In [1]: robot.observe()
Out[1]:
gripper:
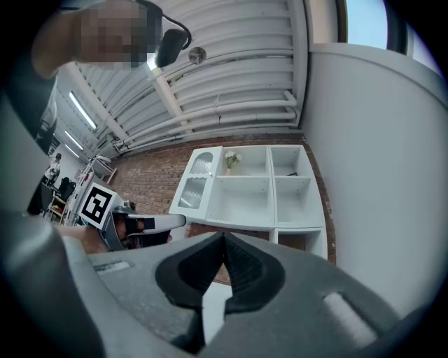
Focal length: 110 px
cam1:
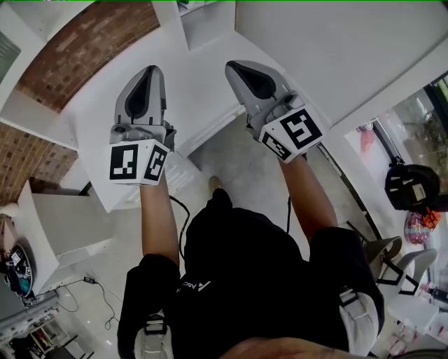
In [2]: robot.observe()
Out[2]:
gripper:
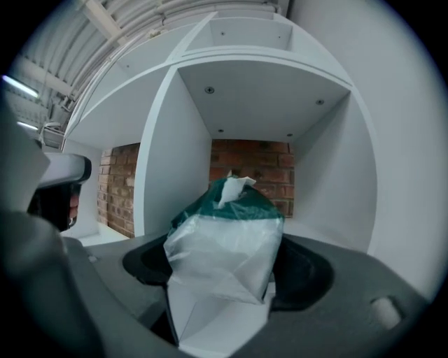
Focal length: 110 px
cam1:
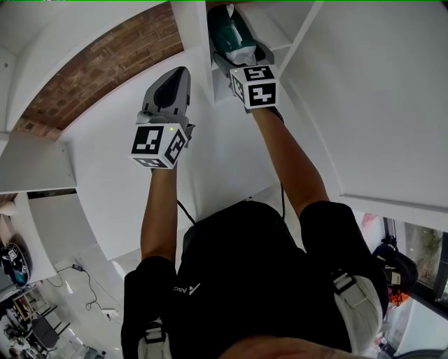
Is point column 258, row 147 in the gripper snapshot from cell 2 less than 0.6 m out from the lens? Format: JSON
{"value": true}
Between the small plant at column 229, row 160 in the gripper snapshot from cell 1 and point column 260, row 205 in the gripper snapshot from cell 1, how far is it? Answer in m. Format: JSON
{"value_m": 0.473}
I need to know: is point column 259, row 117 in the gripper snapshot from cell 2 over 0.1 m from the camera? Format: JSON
{"value": true}
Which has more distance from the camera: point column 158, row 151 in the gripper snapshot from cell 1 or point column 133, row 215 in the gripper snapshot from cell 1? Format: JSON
{"value": "point column 158, row 151 in the gripper snapshot from cell 1"}
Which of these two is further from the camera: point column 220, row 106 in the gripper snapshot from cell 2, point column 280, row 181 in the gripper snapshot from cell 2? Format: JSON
{"value": "point column 280, row 181 in the gripper snapshot from cell 2"}
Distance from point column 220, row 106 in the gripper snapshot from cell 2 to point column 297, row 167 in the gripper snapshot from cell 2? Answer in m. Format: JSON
{"value_m": 0.261}
